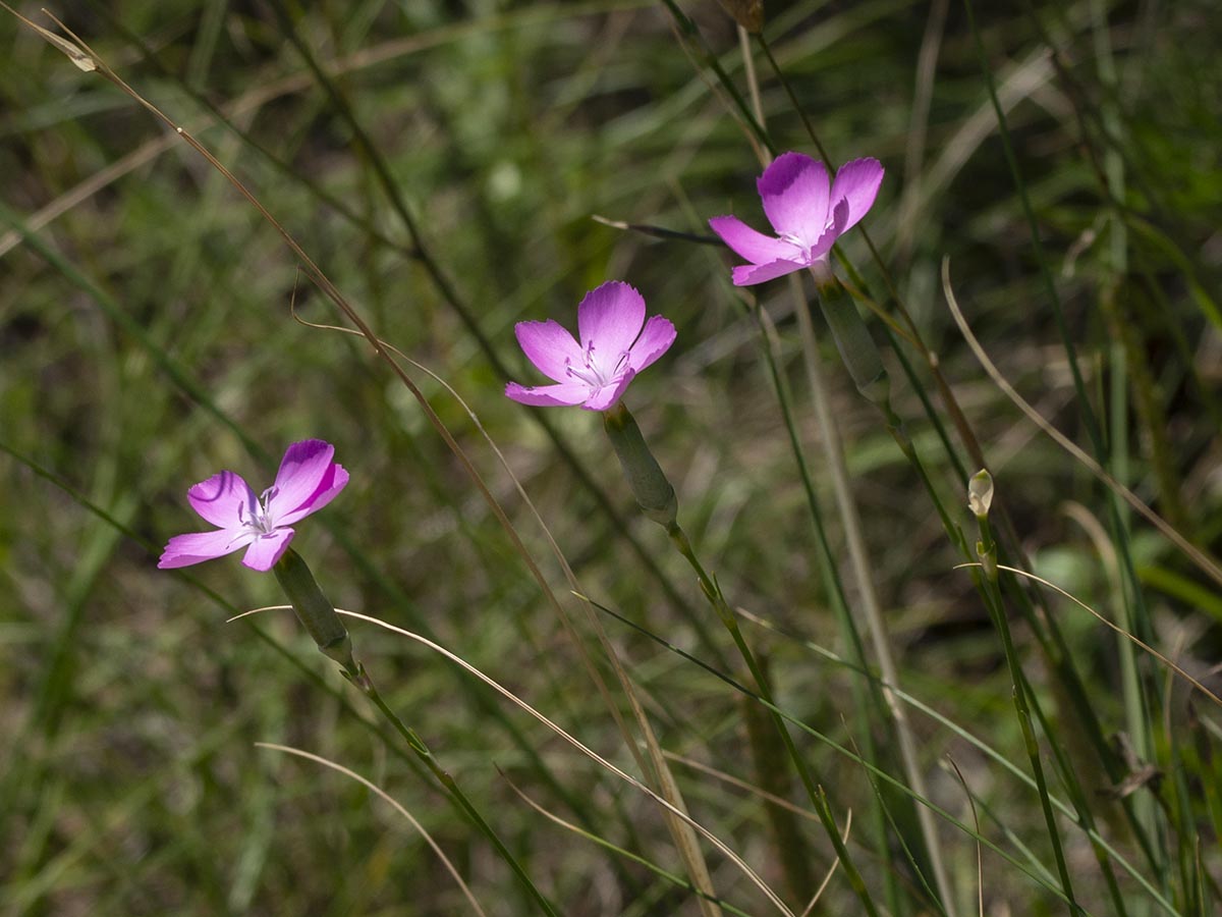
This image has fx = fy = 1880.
Quick check: width of the green calyx tube at <314, 609>, in cm?
0.4 cm
Tell me the distance from the camera to the green calyx tube at <314, 609>. (in cm)
24.0 cm
How long is the pale pink petal at <202, 546> in reality, in cm?
1.3 cm
Can u tell how long the pink flower at <259, 513> is
(in cm)
2.7 cm
Roughly how long would you say the green calyx tube at <314, 609> is, in cm?
1.8 cm
